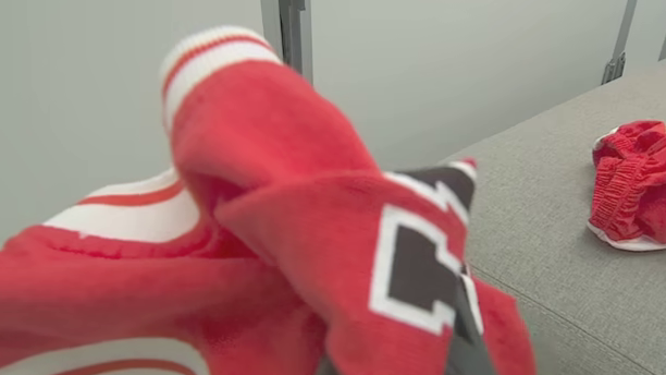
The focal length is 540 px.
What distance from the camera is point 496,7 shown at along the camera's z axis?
997 millimetres

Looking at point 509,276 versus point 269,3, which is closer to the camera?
point 509,276

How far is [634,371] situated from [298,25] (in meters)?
0.58

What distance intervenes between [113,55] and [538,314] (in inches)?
19.47

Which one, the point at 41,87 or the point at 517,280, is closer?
the point at 517,280

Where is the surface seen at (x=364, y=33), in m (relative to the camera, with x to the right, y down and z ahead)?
(0.049, -0.228, 0.810)

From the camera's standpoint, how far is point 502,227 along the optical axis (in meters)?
0.49

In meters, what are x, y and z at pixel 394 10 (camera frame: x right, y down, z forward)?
(0.096, -0.271, 0.830)

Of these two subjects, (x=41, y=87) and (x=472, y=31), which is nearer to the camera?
(x=41, y=87)

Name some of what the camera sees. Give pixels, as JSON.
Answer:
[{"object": "cloth", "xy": [286, 286]}]

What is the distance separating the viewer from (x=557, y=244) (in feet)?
1.48

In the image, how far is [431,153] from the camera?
1.04 m

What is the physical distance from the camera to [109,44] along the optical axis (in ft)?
1.94

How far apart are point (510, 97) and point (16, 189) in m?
0.94

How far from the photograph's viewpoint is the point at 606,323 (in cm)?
38.3

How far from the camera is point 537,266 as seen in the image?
0.44 meters

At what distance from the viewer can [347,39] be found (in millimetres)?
796

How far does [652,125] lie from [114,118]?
0.56 meters
